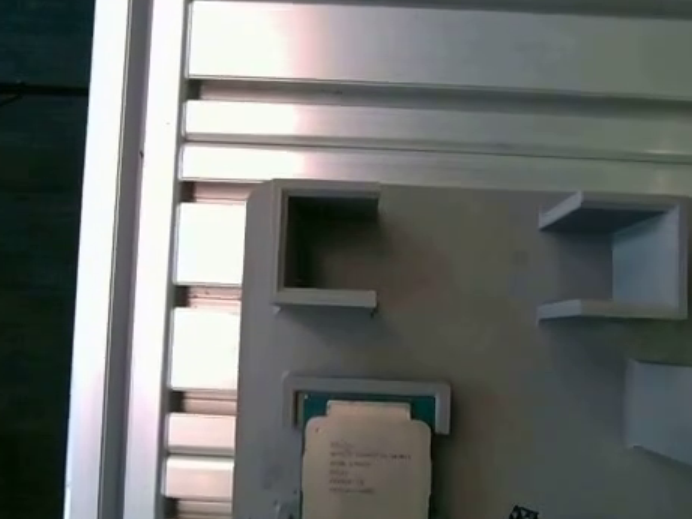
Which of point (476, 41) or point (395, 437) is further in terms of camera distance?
point (476, 41)

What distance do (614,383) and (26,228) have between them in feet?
3.62

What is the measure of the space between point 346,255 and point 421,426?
0.07 m

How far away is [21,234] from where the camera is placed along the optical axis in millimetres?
1076

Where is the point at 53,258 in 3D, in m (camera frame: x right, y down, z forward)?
(-0.529, -0.001, 1.068)

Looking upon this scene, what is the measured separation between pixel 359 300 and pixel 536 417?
0.282 feet

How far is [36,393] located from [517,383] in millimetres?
1046

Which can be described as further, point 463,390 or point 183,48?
point 183,48

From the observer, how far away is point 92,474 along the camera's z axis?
216 mm

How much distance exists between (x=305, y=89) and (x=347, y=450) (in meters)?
0.14

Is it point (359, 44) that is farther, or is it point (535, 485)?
point (359, 44)

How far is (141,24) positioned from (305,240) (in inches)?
4.34

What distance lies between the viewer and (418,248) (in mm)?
220

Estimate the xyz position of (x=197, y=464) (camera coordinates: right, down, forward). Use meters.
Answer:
(-0.056, 0.077, 0.217)

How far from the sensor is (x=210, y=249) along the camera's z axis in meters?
0.23

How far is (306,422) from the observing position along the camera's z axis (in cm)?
19.9

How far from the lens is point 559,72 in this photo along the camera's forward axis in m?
0.23

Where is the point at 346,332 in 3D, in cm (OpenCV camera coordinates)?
(0.0, 2.7, 21.6)

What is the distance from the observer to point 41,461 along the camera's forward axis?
1020 millimetres

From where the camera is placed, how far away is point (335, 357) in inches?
8.46

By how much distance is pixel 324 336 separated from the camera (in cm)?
21.6
